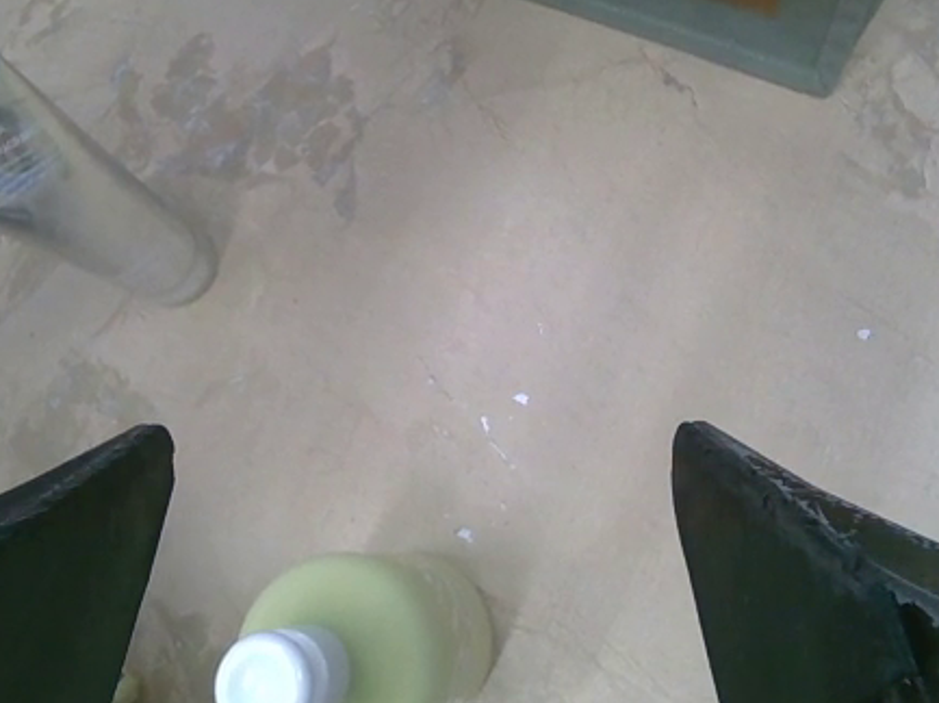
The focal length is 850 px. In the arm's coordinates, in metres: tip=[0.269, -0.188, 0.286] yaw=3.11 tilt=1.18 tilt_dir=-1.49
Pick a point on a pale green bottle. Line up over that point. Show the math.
Pale green bottle: pixel (361, 652)
Where the gripper would land: (586, 538)
Error right in the picture ≈ -0.063 m
Error up in the picture ≈ -0.043 m
Picture right, in the arm's axes = (cos(yaw), sin(yaw)) = (cos(3.11), sin(3.11)) = (-1.000, 0.032)
Picture up, in the arm's axes = (-sin(yaw), cos(yaw)) = (-0.032, -1.000)
Move = error right * picture right + error up * picture up = -0.063 * (-1.000, 0.032) + (-0.043) * (-0.032, -1.000) = (0.064, 0.041) m
Goal = tip + move = (0.269, -0.188) + (0.064, 0.041) = (0.333, -0.147) m
Length of the move = sqrt(0.064^2 + 0.041^2) = 0.076 m
Lined up before the move (within 0.02 m)? 0.076 >= 0.02, so no
